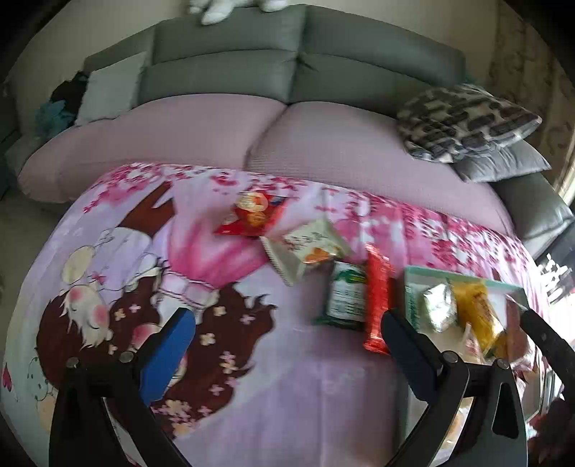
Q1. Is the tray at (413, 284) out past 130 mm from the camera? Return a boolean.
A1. true

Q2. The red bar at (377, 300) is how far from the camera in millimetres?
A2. It's 192 mm away.

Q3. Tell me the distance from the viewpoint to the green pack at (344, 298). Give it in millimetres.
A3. About 202 mm from the camera.

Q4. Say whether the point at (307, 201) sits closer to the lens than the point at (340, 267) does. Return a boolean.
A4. false

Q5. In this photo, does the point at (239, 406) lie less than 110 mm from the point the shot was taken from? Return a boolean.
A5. false

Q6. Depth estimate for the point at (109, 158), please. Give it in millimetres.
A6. Looks like 421 mm.

